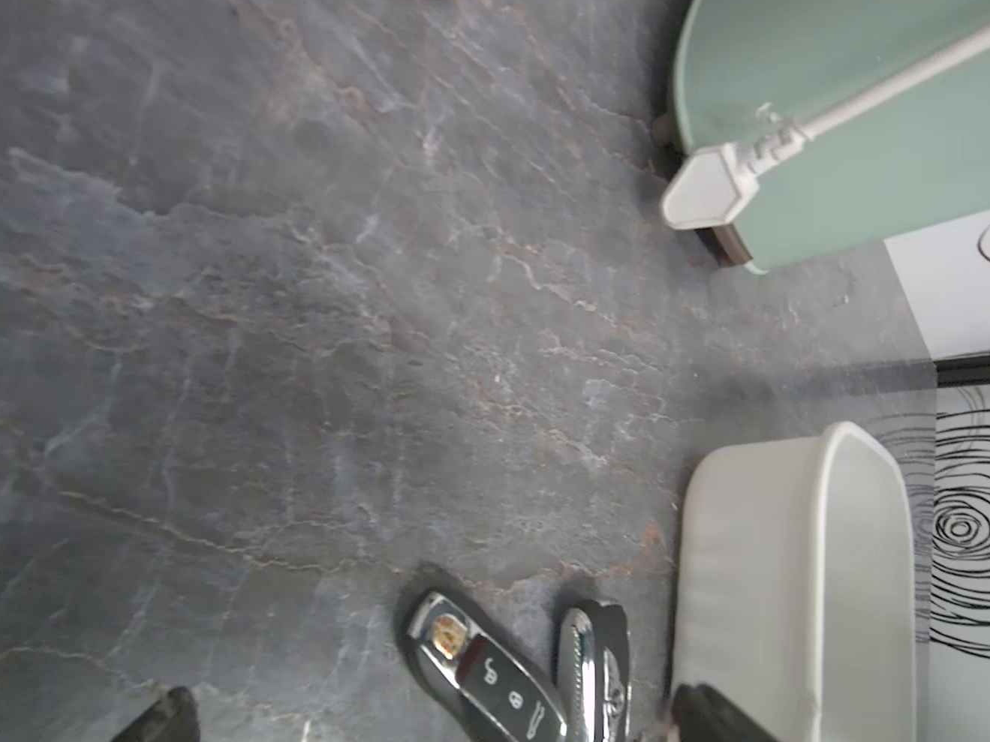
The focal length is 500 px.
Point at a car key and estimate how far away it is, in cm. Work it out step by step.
Location: (498, 694)
Opposite edges: (453, 714), (519, 656)
Size in the image = sqrt((519 - 453)**2 + (714 - 656)**2) = 88 px
Real size ~ 2.7 cm
Distance = focal length * real size / size in the image = 500 * 2.7 / 88 = 15.3 cm
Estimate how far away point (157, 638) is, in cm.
11.8
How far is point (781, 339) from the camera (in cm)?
36.0
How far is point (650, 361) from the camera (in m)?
0.255
